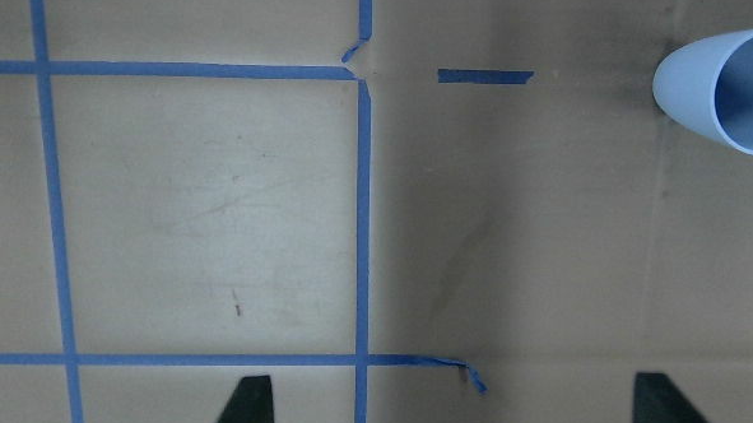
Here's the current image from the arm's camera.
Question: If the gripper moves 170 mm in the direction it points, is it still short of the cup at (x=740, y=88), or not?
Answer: Yes

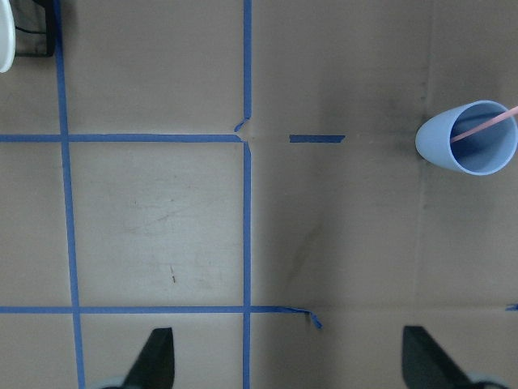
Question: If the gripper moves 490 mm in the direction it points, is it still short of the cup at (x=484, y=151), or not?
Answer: No

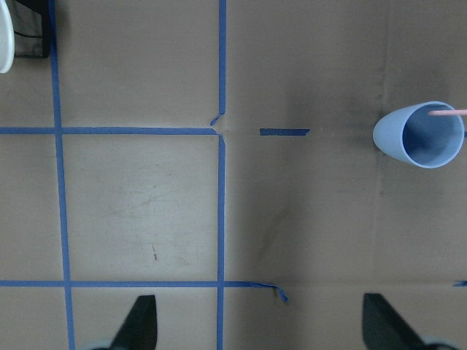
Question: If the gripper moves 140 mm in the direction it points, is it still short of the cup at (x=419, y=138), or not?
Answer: Yes

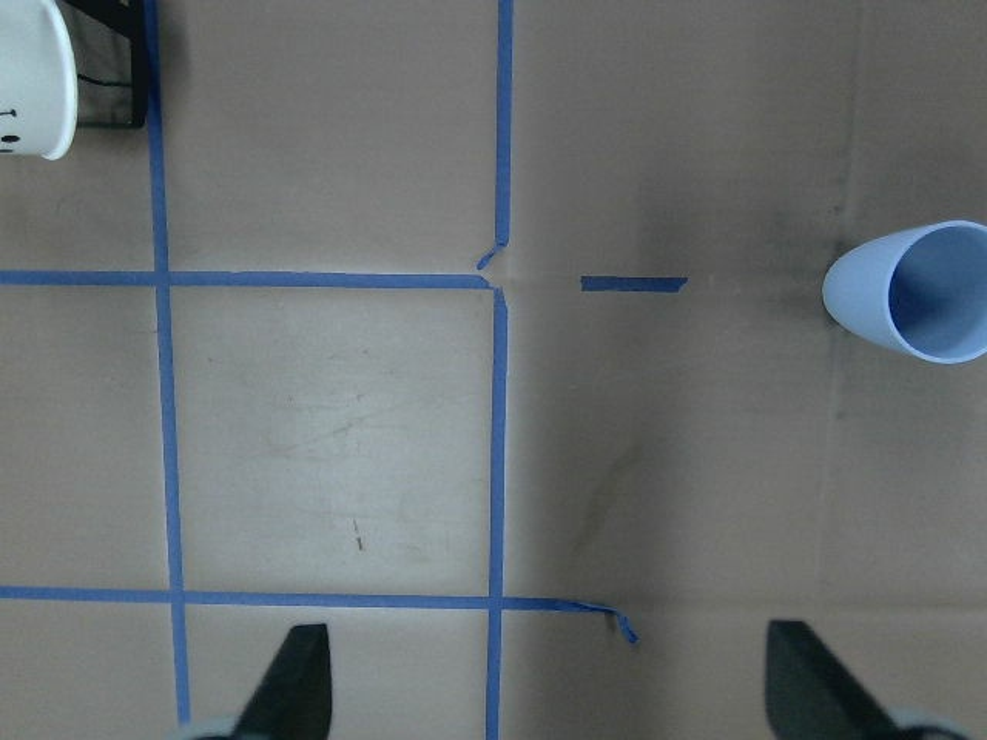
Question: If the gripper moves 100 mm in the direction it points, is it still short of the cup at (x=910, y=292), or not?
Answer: Yes

